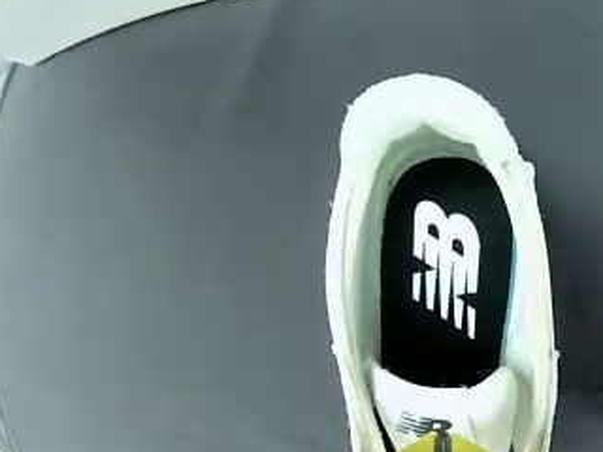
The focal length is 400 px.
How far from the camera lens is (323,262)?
226mm

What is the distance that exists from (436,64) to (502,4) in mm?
58

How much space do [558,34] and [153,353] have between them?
0.347m

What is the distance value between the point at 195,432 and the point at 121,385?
87 mm

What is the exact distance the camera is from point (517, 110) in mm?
185

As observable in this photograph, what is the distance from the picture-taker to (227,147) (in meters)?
0.255

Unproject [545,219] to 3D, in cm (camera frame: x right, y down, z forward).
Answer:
(12.4, -0.7, 17.7)

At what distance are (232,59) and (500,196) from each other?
0.660 feet

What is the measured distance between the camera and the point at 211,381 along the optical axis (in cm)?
26.1

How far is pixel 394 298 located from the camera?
172 mm

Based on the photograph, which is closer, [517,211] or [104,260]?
[517,211]

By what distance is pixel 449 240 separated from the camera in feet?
0.520

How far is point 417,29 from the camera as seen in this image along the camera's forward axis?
0.208 m

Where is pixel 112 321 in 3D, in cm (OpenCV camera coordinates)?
(-16.7, 6.9, 30.5)

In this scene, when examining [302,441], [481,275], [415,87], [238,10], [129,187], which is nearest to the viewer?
[415,87]

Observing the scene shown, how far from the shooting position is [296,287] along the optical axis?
0.764ft

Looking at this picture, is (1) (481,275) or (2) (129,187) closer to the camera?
(1) (481,275)

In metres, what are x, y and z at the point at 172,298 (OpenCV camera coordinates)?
(-0.096, 0.047, 0.274)

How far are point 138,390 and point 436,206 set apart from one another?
278 millimetres

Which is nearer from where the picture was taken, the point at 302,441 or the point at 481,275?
the point at 481,275

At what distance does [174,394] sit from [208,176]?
6.31 inches

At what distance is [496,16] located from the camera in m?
0.189

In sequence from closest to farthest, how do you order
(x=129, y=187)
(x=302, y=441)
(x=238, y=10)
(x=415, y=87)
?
(x=415, y=87), (x=302, y=441), (x=238, y=10), (x=129, y=187)
